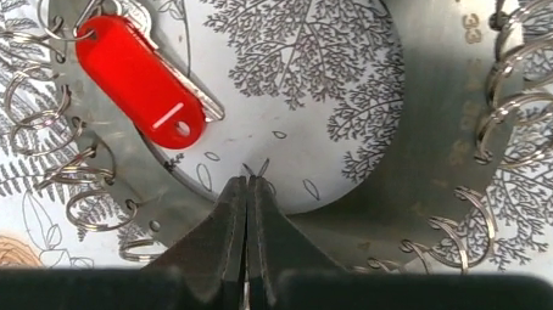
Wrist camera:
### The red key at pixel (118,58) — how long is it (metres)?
approx. 0.051 metres

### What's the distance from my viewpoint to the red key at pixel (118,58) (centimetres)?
approx. 14.5 centimetres

